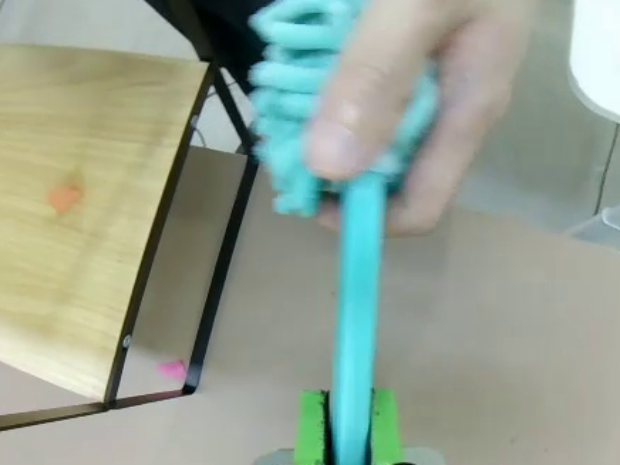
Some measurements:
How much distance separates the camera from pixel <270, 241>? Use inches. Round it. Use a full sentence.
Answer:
Pixel <270, 241> is at a depth of 17 in.
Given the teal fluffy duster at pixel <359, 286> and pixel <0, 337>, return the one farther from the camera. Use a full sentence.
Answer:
Depth comparison of the teal fluffy duster at pixel <359, 286> and pixel <0, 337>: the farther is pixel <0, 337>.
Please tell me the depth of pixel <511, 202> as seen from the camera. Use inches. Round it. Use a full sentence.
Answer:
The z-distance from the camera to pixel <511, 202> is 50 in.
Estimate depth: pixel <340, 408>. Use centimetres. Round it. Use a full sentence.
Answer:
Pixel <340, 408> appears at a camera distance of 13 cm.
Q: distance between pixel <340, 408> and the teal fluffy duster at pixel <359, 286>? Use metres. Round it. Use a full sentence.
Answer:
The direct distance between pixel <340, 408> and the teal fluffy duster at pixel <359, 286> works out to 0.03 m.
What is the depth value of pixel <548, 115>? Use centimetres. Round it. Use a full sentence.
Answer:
Relative to the camera, pixel <548, 115> sits at a depth of 132 cm.
